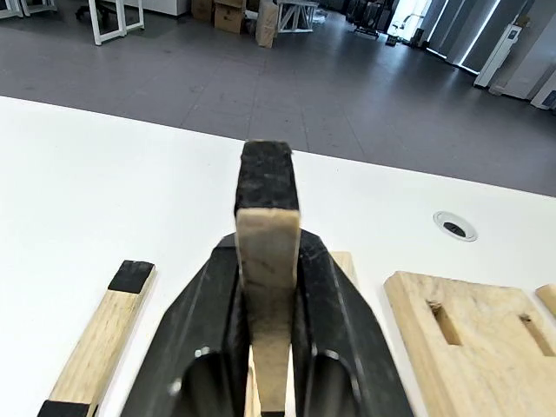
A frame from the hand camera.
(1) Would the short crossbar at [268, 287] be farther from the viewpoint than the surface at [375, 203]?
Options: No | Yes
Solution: No
